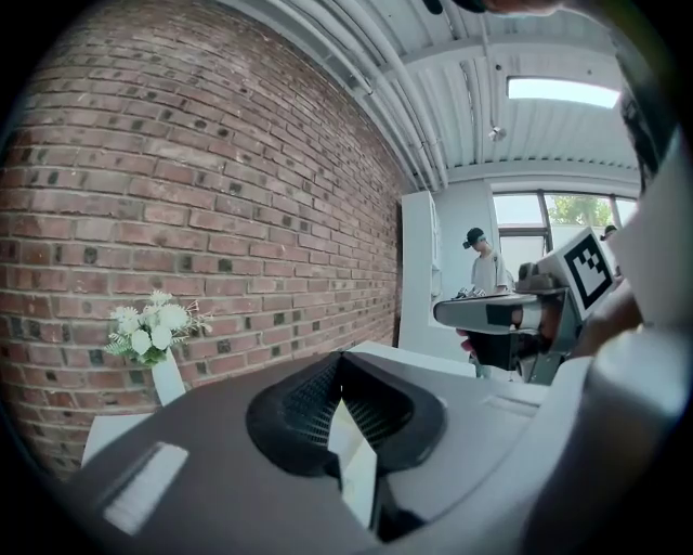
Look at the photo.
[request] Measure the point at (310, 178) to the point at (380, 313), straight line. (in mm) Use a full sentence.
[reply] Between the point at (310, 178) and the point at (380, 313), the distance is 989 mm.
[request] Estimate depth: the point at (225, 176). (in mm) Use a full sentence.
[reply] The distance from the camera to the point at (225, 176) is 375 mm.
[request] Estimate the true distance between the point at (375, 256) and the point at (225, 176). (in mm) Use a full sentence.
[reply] The Euclidean distance from the point at (375, 256) to the point at (225, 176) measures 935 mm.
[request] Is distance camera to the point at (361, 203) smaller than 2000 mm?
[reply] Yes.
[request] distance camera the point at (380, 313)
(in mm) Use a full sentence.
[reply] The distance between the lens and the point at (380, 313) is 1187 mm.
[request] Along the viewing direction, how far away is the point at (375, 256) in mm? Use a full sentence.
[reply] As far as I can tell, the point at (375, 256) is 1106 mm from the camera.
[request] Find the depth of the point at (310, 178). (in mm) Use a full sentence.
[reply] As far as I can tell, the point at (310, 178) is 633 mm from the camera.
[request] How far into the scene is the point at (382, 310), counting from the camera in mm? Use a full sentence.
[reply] The point at (382, 310) is at a depth of 1225 mm.
